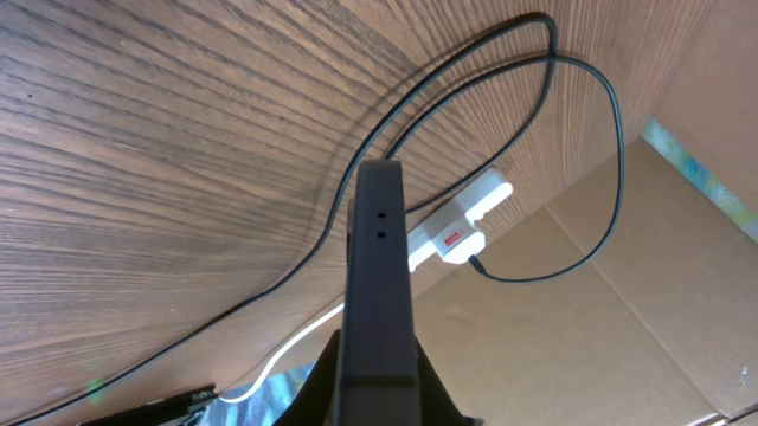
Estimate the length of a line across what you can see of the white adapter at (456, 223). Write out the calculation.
Real size ≈ 6.7 cm
Endpoints: (443, 206), (479, 251)
Size in pixels = √((479 − 443)² + (251 − 206)²) = 58 px
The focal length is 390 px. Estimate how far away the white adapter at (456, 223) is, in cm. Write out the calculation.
Distance from the camera = focal length × real size / size in pixels = 390 × 6.7 / 58 = 45.1 cm
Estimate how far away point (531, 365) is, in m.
0.723
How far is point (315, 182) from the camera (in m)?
0.258
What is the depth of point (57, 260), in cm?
19.0
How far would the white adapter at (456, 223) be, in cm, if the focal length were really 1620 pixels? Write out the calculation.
Distance from the camera = focal length × real size / size in pixels = 1620 × 6.7 / 58 = 187.1 cm
